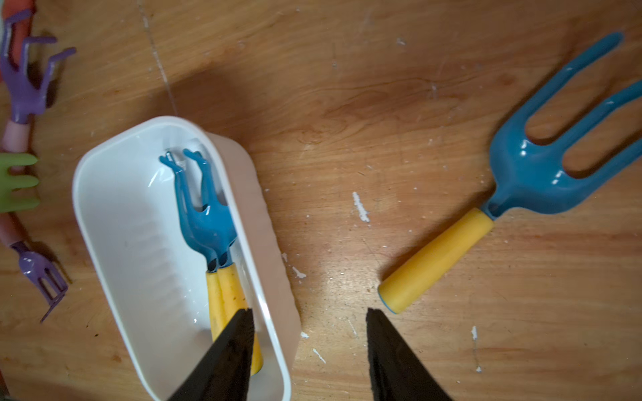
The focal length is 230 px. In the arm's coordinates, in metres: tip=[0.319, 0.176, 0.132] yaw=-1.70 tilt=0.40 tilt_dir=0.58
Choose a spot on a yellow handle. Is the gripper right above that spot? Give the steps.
Yellow handle: at (438, 256)
Spot straight below the gripper: (349, 232)
Offset right in the picture ≈ 0.072 m
Offset up in the picture ≈ -0.008 m
Picture right, in the arm's axes = (cos(yaw), sin(yaw)) = (cos(-1.70), sin(-1.70)) = (-0.129, -0.992)
Picture up, in the arm's axes = (-sin(yaw), cos(yaw)) = (0.992, -0.129)
Move = offset right * picture right + offset up * picture up = 0.072 * (-0.129, -0.992) + (-0.008) * (0.992, -0.129) = (-0.017, -0.070) m
Goal = tip + move = (0.319, 0.176) + (-0.017, -0.070) = (0.302, 0.106) m
Distance to move = sqrt((-0.017)^2 + (-0.070)^2) = 0.072 m
Lined up (within 0.02 m)? 0.072 >= 0.02, so no
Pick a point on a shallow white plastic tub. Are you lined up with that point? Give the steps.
Shallow white plastic tub: at (150, 270)
Spot straight below the gripper: (349, 232)
Offset right in the picture ≈ -0.211 m
Offset up in the picture ≈ -0.052 m
Picture right, in the arm's axes = (cos(yaw), sin(yaw)) = (cos(-1.70), sin(-1.70)) = (-0.129, -0.992)
Picture up, in the arm's axes = (-sin(yaw), cos(yaw)) = (0.992, -0.129)
Move = offset right * picture right + offset up * picture up = -0.211 * (-0.129, -0.992) + (-0.052) * (0.992, -0.129) = (-0.024, 0.216) m
Goal = tip + move = (0.319, 0.176) + (-0.024, 0.216) = (0.295, 0.392) m
Distance to move = sqrt((-0.024)^2 + 0.216^2) = 0.217 m
Lined up (within 0.02 m)? 0.217 >= 0.02, so no
